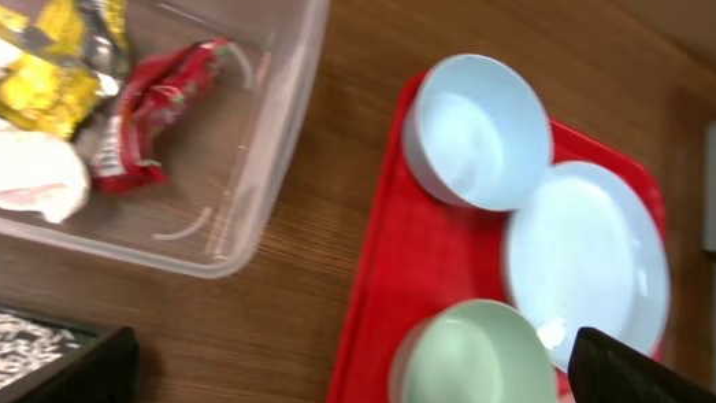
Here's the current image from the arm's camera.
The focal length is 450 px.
distance camera to the surface at (467, 370)	33.2 centimetres
distance from camera to the surface at (474, 33)	40.2 centimetres
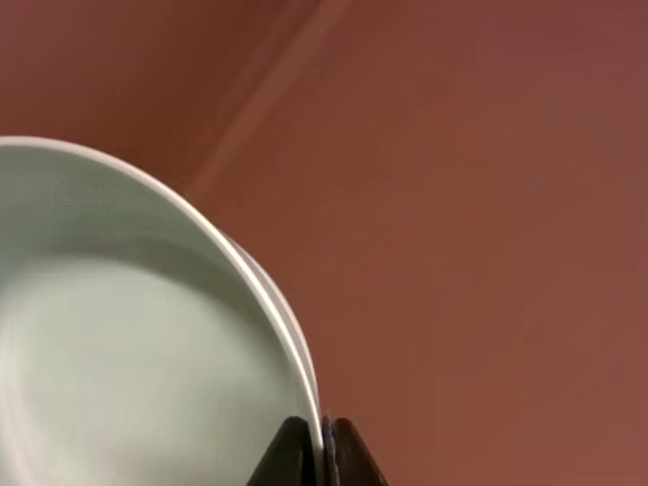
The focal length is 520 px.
distance camera to the surface at (162, 127)	51.6 centimetres
distance from camera to the surface at (493, 458)	44.3 centimetres
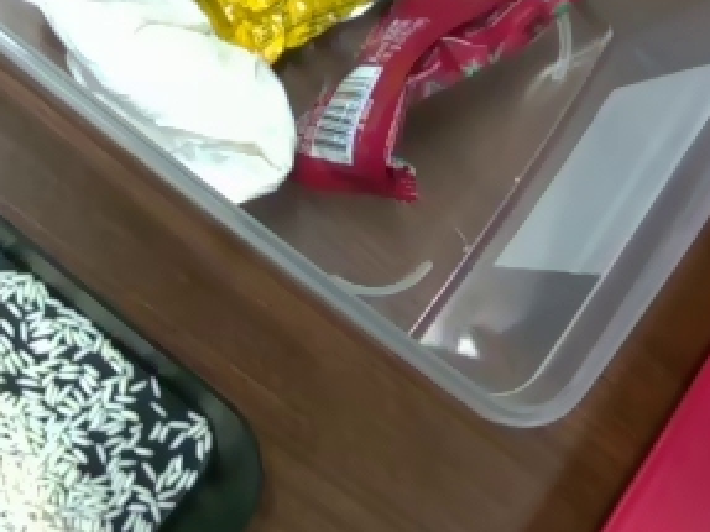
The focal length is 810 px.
distance camera to the surface at (446, 194)	29.6 centimetres
distance from camera to the surface at (664, 253)	20.8 centimetres
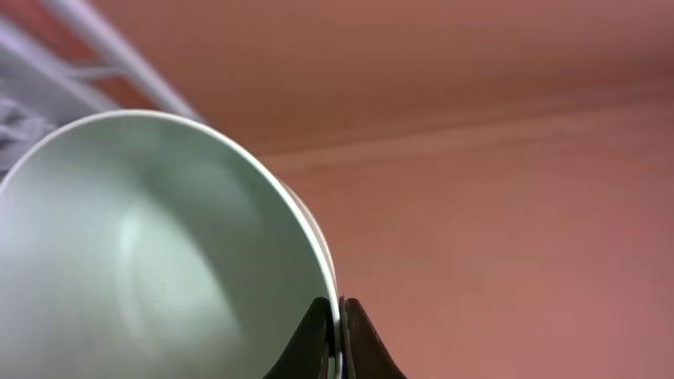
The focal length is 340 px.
distance camera to the surface at (445, 56)	35.4 centimetres
distance from camera to the surface at (70, 354)	12.0 centimetres
